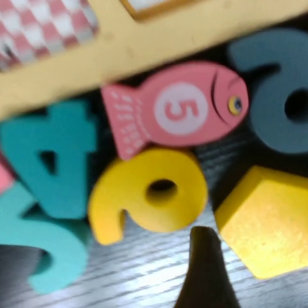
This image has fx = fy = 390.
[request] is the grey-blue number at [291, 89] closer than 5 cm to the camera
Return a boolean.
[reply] false
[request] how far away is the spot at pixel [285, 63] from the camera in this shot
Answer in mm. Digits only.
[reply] 109
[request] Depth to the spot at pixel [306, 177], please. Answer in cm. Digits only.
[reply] 13.2
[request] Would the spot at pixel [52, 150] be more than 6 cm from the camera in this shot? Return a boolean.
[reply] true
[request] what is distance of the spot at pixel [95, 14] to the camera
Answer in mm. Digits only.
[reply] 110
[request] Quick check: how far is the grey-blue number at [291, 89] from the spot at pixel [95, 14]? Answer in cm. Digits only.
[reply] 5.9
